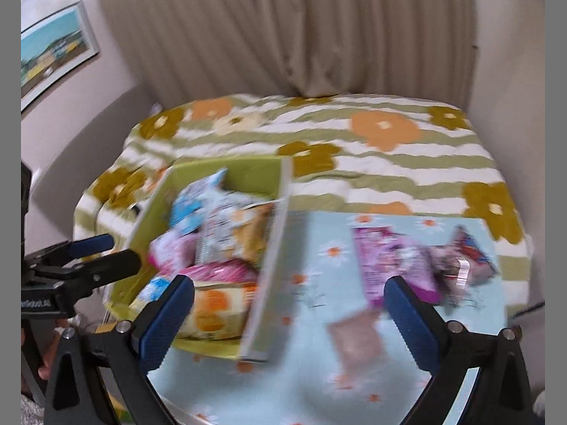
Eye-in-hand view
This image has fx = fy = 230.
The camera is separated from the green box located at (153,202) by 14.8 in.
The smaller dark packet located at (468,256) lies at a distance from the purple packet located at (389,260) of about 4.9 in.
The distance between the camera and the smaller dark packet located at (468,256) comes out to 9.2 in.
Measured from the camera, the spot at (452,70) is 32.4 in away.
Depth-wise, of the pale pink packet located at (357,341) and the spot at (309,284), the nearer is the pale pink packet located at (357,341).
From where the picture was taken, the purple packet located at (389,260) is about 10.2 in away.
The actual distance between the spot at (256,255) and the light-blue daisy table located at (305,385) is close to 7.7 in.
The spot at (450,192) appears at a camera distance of 22.3 in.
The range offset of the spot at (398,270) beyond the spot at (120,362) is 7.6 in.
